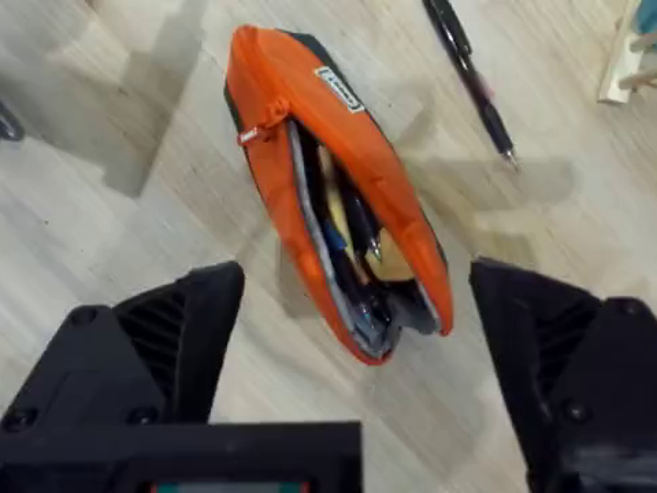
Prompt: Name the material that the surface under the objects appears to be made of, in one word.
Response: Wood

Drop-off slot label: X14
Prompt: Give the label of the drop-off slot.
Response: X14

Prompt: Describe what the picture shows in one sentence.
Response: An open orange and grey zip pouch with pens and other items inside lies between two black gripper fingers, with a dark pen nearby.

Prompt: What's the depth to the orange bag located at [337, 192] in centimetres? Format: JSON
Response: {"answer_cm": 33.4}

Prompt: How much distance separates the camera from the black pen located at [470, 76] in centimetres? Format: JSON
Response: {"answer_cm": 34.9}

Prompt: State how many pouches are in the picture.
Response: One pouch

